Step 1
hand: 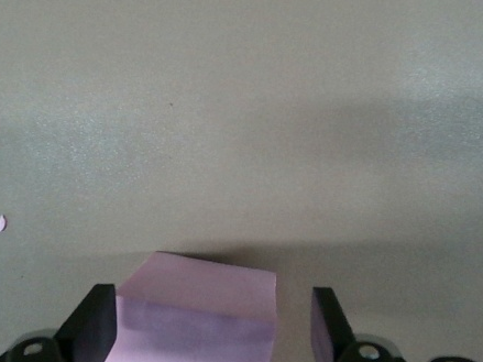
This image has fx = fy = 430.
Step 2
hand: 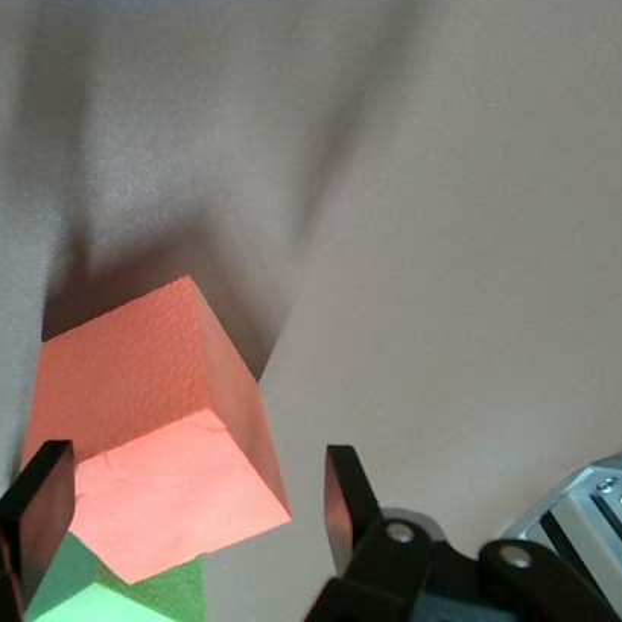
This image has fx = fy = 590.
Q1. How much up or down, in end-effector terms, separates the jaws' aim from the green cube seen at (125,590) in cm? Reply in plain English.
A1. Approximately 5 cm down.

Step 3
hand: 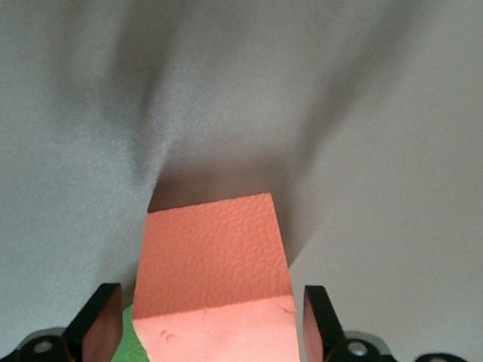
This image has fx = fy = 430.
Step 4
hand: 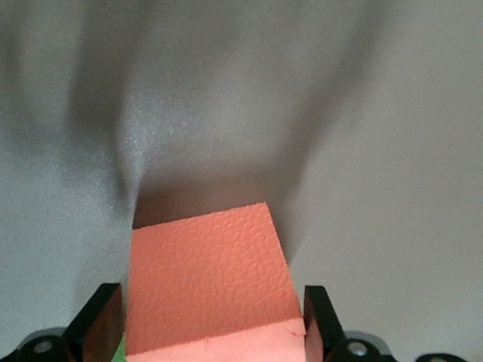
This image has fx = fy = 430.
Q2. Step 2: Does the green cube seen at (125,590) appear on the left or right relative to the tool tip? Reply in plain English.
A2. My answer: left.

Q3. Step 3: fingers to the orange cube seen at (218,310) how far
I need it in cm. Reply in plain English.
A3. My estimate: 2 cm.

